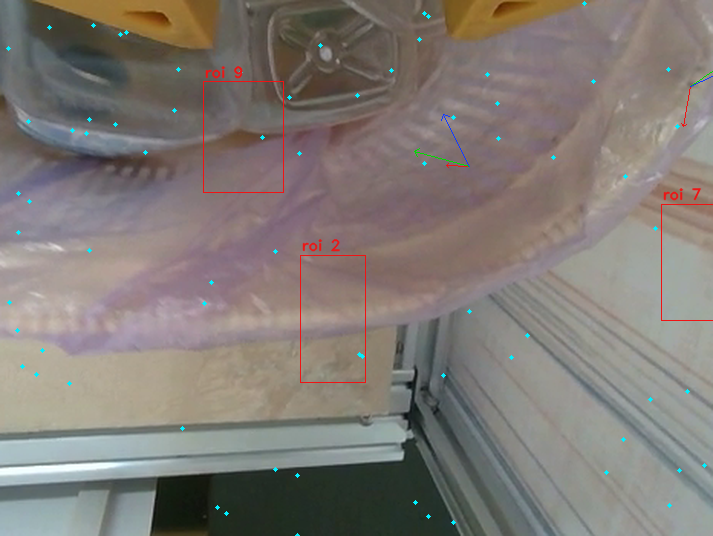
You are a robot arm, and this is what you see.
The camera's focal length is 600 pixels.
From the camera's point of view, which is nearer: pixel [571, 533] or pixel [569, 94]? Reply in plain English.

Pixel [569, 94] is nearer.

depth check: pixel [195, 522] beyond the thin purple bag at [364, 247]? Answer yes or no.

yes

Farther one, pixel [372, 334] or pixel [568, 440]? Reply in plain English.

It's pixel [372, 334].

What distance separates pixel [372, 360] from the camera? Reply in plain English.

Close to 18.5 inches.

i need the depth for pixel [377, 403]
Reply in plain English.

Pixel [377, 403] sits about 19.1 inches away.

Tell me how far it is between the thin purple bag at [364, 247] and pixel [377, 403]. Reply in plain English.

Estimated: 14.9 inches.

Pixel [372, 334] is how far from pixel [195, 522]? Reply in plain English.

The distance is about 8.8 inches.

